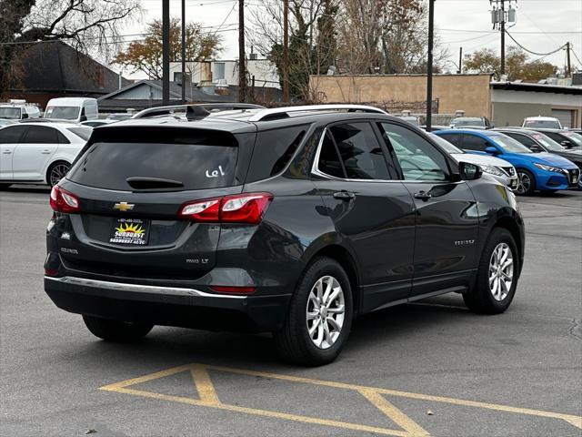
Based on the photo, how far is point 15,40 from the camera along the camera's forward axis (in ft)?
204

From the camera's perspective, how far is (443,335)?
26.5 feet

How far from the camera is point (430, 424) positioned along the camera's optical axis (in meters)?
5.56

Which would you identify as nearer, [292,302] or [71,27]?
[292,302]

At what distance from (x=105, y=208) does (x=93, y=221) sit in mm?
174

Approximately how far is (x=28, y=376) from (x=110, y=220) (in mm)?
1145

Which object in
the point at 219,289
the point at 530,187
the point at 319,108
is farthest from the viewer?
the point at 530,187

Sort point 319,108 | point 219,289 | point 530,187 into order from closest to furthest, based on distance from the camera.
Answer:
1. point 219,289
2. point 319,108
3. point 530,187

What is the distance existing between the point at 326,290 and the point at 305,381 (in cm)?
69

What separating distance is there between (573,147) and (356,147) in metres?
26.0

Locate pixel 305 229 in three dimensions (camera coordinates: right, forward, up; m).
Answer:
(0.09, 6.63, -0.08)

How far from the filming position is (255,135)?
6.68 meters

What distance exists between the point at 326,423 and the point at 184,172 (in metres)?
1.95

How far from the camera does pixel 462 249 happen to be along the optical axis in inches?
330

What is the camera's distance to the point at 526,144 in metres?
28.2

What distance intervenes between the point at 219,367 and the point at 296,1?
185 ft

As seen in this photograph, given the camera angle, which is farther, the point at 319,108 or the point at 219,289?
the point at 319,108

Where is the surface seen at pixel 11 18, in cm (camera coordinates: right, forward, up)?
(-1642, 5900, 1172)

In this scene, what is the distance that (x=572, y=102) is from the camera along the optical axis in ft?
224

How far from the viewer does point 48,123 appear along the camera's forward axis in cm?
2331

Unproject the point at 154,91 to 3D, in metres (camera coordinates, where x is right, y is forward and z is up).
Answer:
(-10.75, 78.88, 9.96)

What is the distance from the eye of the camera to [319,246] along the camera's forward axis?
6.71 m

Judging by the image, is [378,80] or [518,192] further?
[378,80]
